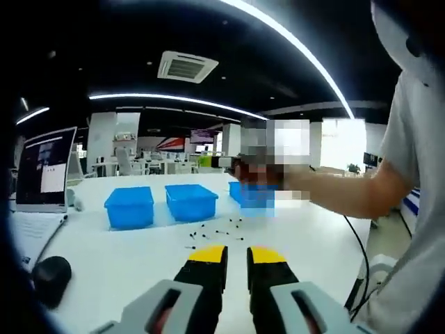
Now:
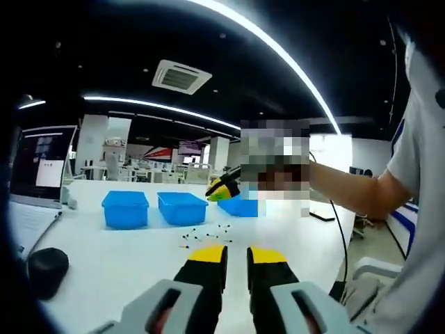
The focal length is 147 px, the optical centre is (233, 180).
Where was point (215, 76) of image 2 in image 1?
[222, 63]
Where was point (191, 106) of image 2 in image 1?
[200, 94]
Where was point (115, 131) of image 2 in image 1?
[125, 126]
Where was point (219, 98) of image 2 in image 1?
[228, 85]
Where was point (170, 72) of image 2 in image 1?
[174, 62]
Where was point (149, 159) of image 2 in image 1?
[162, 150]
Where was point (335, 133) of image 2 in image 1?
[348, 117]
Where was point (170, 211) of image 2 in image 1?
[177, 206]
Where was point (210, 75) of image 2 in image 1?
[216, 62]
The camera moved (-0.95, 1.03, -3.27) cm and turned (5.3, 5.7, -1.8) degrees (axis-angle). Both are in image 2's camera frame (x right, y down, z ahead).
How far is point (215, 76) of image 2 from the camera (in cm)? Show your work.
Match in image 1: (222, 63)
Lens distortion: too large to triangulate
Estimated depth ≈ 223.0 cm
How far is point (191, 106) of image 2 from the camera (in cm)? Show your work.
Match in image 1: (200, 94)
Lens distortion: too large to triangulate
Estimated depth ≈ 348.9 cm
